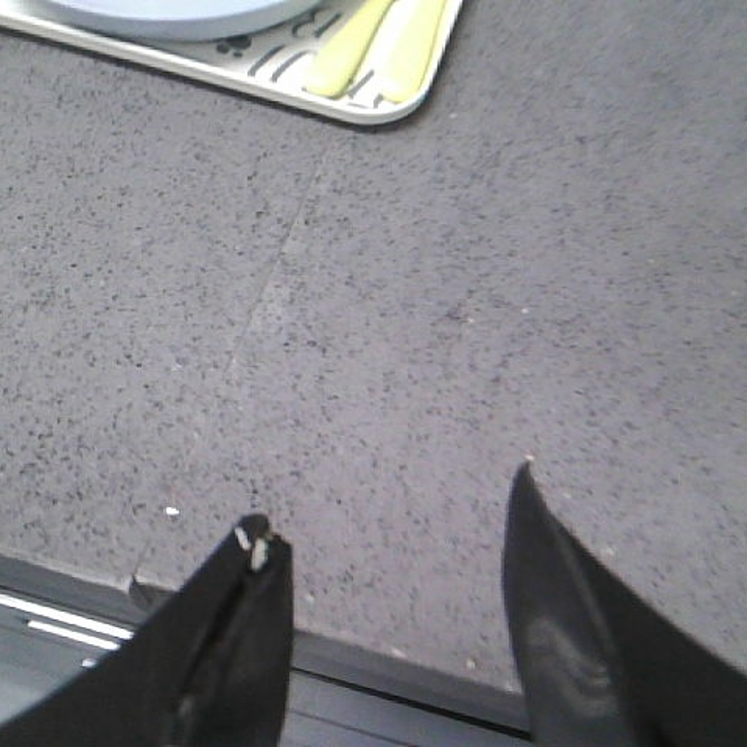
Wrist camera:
What forward advance puts the fingertips level with the tray at (263, 63) (inches)?

13.0 inches.

what in-plane offset gets the end effector aligned with the tray at (263, 63) in the wrist cam view
Give it in inches.

Left: 2.5 inches, up: 2.9 inches.

